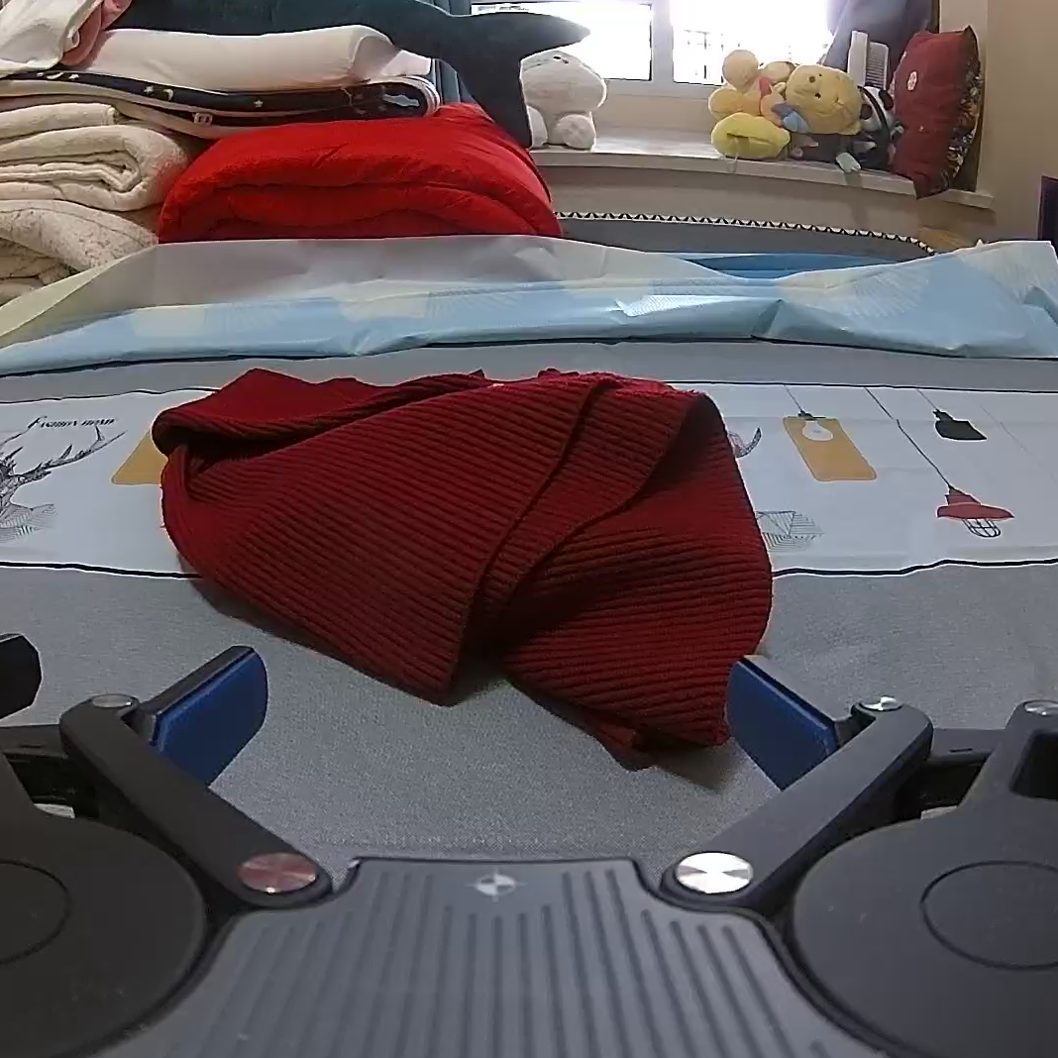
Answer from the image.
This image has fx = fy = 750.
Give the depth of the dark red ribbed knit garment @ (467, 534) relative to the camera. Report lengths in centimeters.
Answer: 39.3 centimeters
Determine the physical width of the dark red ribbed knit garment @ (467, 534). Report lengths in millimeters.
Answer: 186 millimeters
